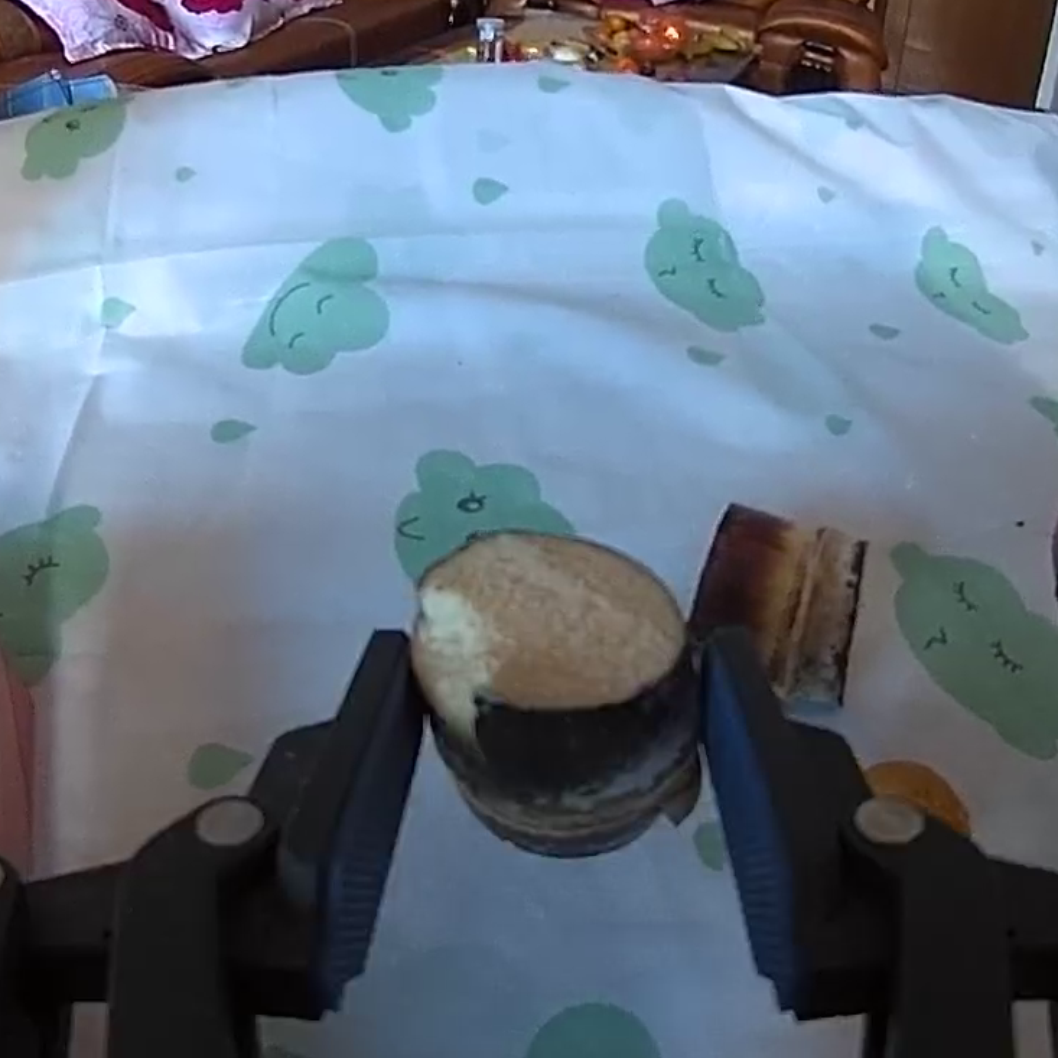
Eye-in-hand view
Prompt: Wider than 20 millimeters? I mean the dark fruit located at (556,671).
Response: Yes.

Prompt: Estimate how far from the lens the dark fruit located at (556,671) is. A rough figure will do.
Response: 10 centimeters.

